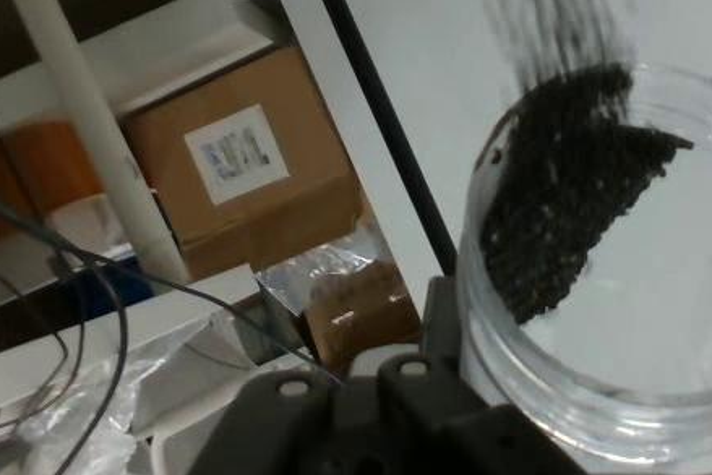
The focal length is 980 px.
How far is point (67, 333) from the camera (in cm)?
71.2
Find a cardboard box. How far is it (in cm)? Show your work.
Location: (242, 158)
Opposite edges: (208, 83), (286, 256)
Apparent size = sqrt((286 - 208)**2 + (256 - 83)**2) = 190 px
Real size ~ 22.2 cm
Depth = focal length * real size / apparent size = 980 * 22.2 / 190 = 114.5 cm
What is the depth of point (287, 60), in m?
1.137
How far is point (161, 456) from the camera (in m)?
1.889
